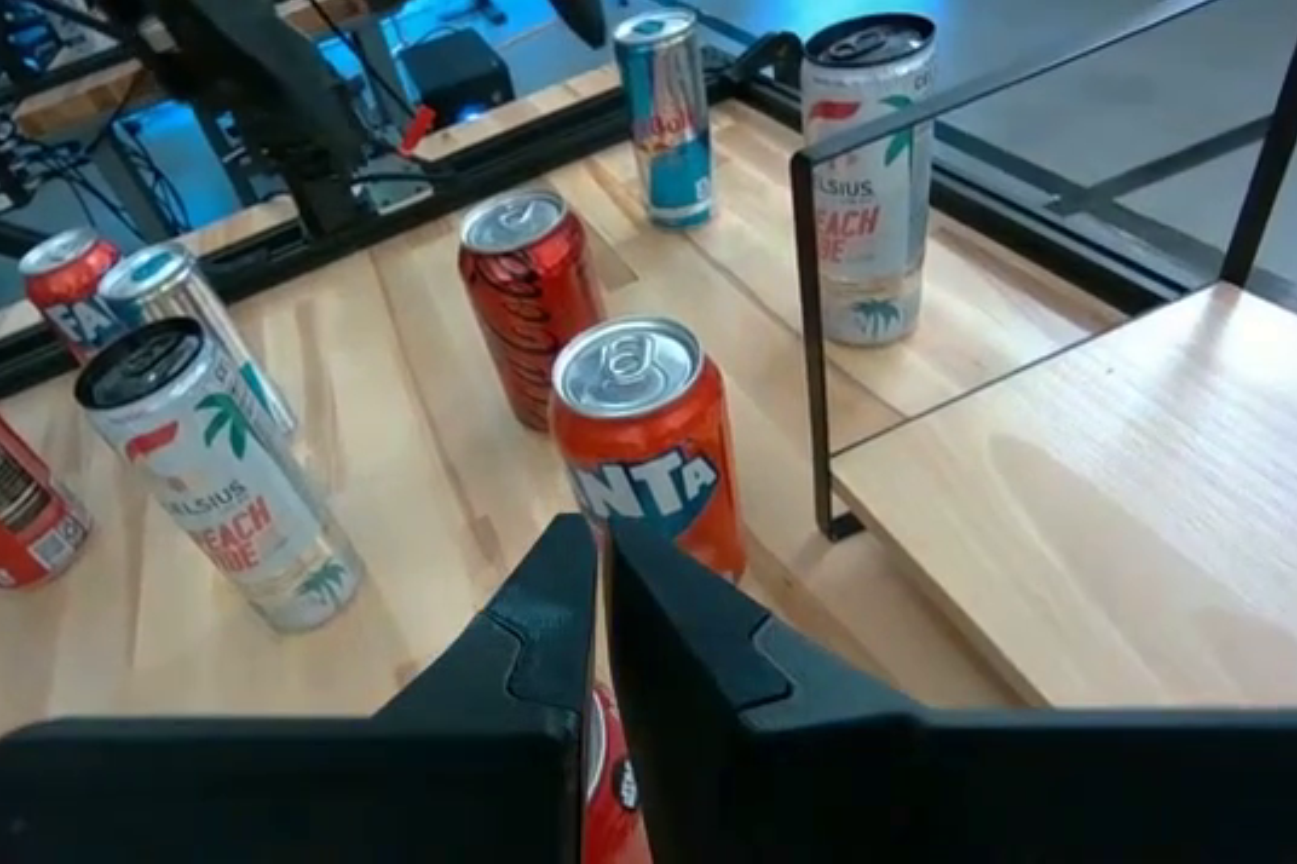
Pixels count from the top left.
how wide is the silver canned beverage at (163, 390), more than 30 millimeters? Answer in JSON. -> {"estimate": true}
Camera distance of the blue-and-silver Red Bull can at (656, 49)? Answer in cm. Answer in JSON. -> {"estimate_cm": 48.1}
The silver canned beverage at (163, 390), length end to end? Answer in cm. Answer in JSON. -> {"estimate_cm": 15.8}
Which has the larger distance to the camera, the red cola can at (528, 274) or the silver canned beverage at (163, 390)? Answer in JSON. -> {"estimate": "red cola can"}
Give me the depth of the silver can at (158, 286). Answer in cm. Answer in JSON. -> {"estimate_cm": 41.7}
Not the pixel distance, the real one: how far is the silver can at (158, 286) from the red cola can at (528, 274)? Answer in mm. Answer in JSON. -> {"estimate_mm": 204}
